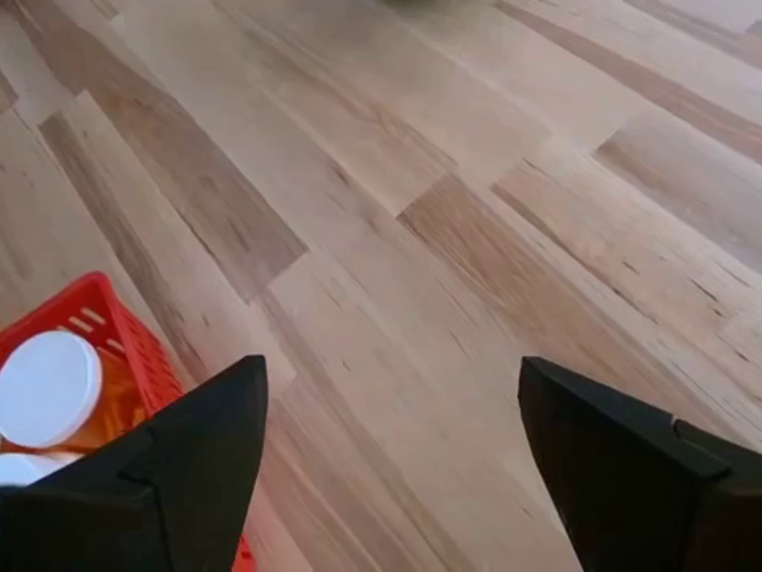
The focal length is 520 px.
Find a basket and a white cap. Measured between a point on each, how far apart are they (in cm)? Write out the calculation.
Basket: at (86, 310), depth ~ 23.4 cm
White cap: at (48, 383), depth ~ 19.8 cm
Difference in the image plane ~ 2.7 cm
Depth difference = 23.4 - 19.8 = 3.6 cm
Straight-line distance = sqrt(difference in the image plane**2 + depth difference**2) = sqrt(2.7**2 + 3.6**2) = 4.5 cm
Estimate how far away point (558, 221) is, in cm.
24.4
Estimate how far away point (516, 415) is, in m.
0.216
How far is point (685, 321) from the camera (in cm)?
21.4
